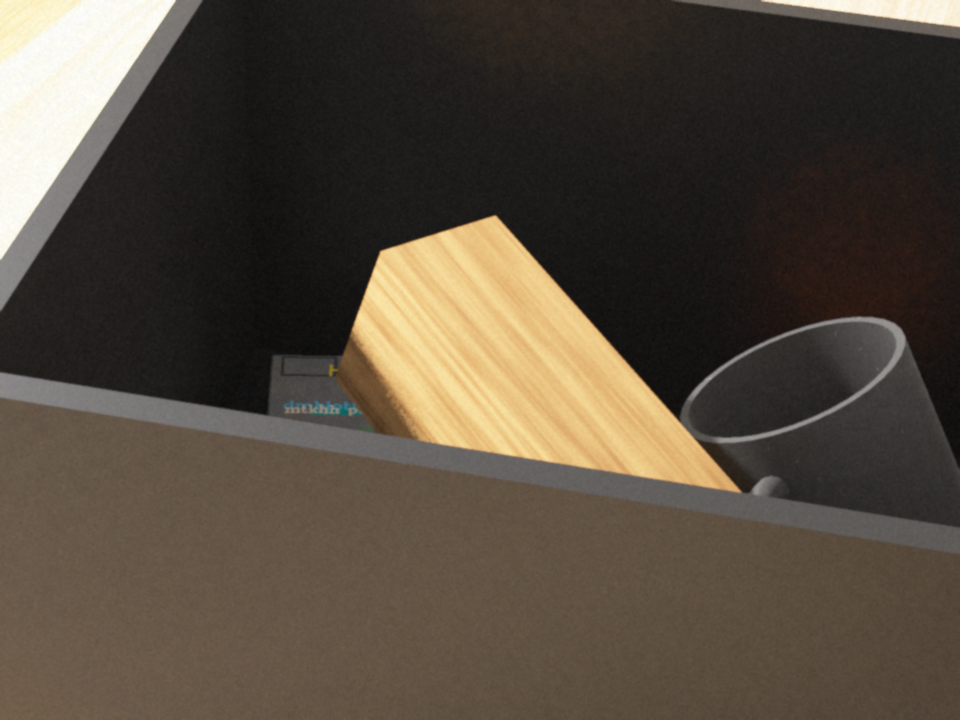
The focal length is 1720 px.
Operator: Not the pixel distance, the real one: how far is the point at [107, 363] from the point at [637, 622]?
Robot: Approximately 23.3 centimeters.
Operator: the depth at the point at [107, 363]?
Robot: Approximately 62.7 centimeters.
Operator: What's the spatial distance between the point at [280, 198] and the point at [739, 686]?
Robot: Approximately 36.9 centimeters.
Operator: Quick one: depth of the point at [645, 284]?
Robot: Approximately 78.4 centimeters.
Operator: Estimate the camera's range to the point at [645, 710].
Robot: Approximately 52.5 centimeters.
